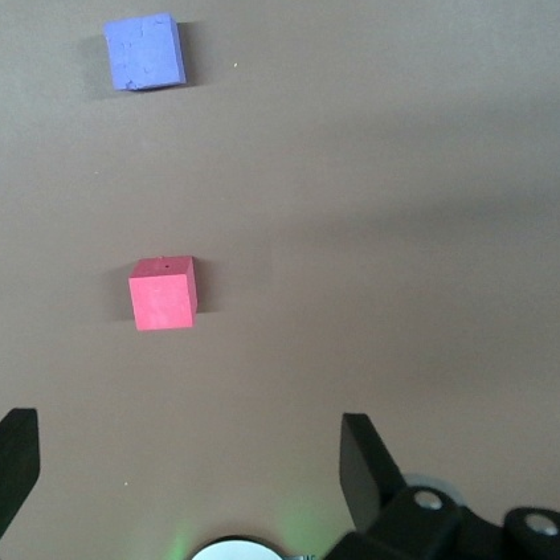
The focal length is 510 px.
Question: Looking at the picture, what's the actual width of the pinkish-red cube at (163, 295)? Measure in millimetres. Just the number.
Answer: 65

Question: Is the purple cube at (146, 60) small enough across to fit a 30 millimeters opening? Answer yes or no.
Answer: no

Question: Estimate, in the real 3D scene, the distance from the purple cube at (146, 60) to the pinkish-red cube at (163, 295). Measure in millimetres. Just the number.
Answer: 229

